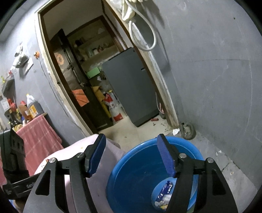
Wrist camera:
Query: Please tell me the depth of the crumpled white scrap at pixel (176, 131) as seen from the camera.
(1) 41.2 centimetres
(2) 83.0 centimetres
Result: 2
Query: Would the surface at (57, 42) be farther from the viewpoint than the basin at pixel (180, 141)?
(1) Yes
(2) No
Result: 1
Query: Pick the nearer of the surface at (137, 81) and the surface at (180, 131).
(1) the surface at (180, 131)
(2) the surface at (137, 81)
Result: 1
Query: Which is more close to camera, the surface at (156, 75) or the grey fridge at pixel (131, 85)?
(1) the surface at (156, 75)
(2) the grey fridge at pixel (131, 85)
Result: 1
